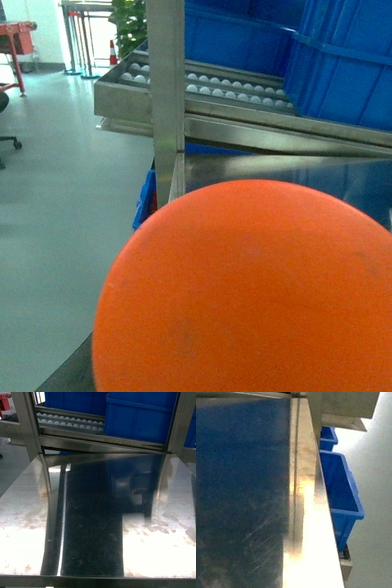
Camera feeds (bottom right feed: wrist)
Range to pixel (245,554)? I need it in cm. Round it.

Close to 38 centimeters.

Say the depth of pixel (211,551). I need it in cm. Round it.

Roughly 38 centimeters.

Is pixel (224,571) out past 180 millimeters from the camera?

Yes

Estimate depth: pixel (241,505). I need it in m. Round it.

About 0.45 meters.

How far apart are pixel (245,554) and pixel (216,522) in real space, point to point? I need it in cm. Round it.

The distance is about 6 centimeters.

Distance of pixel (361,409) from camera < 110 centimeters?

Yes

